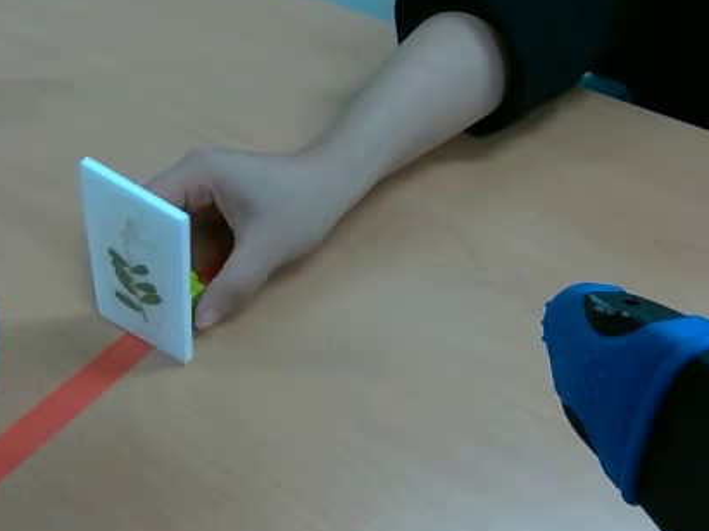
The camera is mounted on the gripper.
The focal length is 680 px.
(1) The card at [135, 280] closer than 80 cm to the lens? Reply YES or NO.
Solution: YES
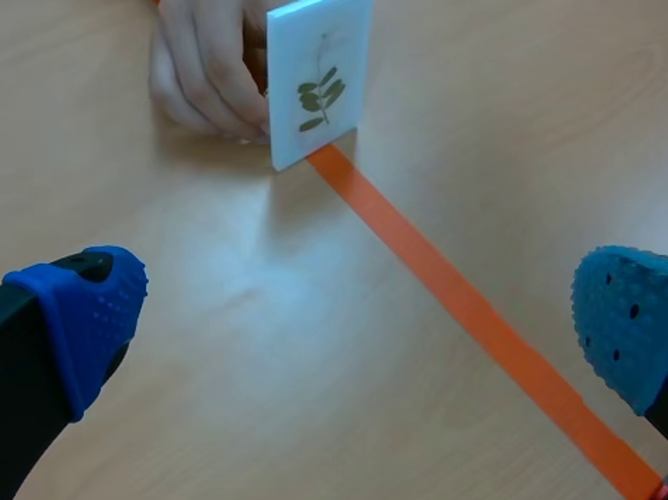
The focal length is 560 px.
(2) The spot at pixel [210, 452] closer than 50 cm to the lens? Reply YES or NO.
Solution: YES
